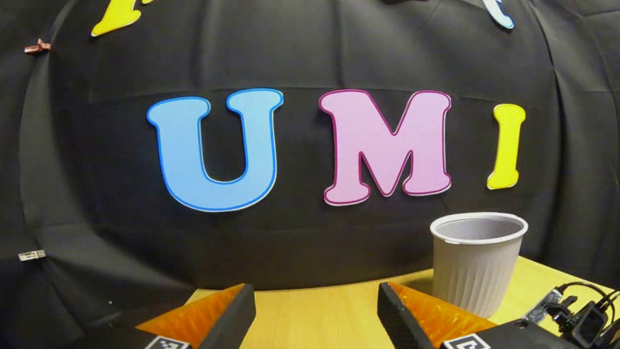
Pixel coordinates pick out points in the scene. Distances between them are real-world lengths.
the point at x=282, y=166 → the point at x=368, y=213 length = 26 centimeters
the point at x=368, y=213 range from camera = 66 centimeters
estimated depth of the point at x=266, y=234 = 64 centimeters
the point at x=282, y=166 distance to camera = 62 centimeters
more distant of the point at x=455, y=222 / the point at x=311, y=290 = the point at x=311, y=290
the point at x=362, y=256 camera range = 68 centimeters
